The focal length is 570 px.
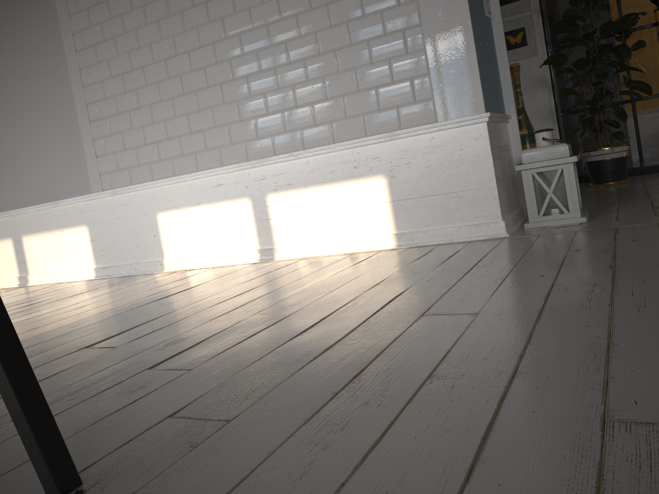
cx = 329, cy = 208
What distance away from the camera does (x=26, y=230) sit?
4.36 m

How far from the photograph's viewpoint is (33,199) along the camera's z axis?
429cm

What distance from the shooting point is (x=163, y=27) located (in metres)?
3.48

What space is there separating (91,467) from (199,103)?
271cm

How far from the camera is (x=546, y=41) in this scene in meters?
5.09

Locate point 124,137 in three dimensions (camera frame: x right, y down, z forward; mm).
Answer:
(-1347, -461, 3742)

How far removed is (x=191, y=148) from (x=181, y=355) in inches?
82.9

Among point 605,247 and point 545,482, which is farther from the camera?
point 605,247

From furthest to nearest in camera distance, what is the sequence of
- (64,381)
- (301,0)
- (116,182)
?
1. (116,182)
2. (301,0)
3. (64,381)

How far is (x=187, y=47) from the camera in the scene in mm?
3417

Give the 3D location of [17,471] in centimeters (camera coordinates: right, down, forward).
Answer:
(-55, 46, 100)

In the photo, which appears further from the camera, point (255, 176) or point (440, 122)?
point (255, 176)

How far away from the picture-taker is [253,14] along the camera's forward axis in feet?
10.4

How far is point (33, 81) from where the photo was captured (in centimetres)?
412

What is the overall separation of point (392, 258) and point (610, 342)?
1500 mm

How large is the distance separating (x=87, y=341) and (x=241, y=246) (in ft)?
5.01

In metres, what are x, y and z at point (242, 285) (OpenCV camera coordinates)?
(-0.40, 0.36, 2.62)

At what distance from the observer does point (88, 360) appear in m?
1.71

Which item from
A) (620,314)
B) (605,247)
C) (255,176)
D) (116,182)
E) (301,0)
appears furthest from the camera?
(116,182)

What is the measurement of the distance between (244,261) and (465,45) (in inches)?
69.0

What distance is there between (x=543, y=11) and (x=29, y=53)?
422 cm

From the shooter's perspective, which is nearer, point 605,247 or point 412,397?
point 412,397

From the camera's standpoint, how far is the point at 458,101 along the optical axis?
273 cm
